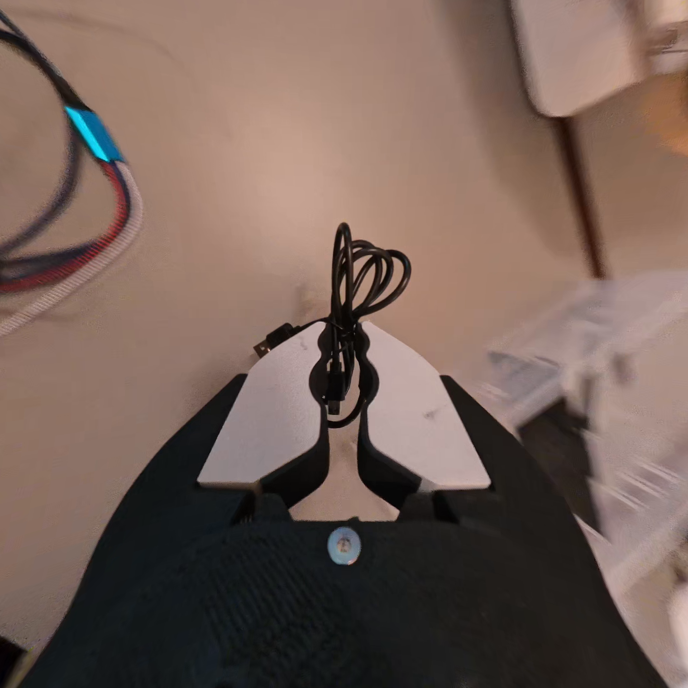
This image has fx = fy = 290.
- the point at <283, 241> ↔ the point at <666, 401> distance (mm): 513
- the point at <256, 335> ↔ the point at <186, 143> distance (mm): 132
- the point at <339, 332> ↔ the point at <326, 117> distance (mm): 163
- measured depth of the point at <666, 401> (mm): 375
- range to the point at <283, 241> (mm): 212
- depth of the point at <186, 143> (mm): 184
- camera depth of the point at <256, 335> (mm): 220
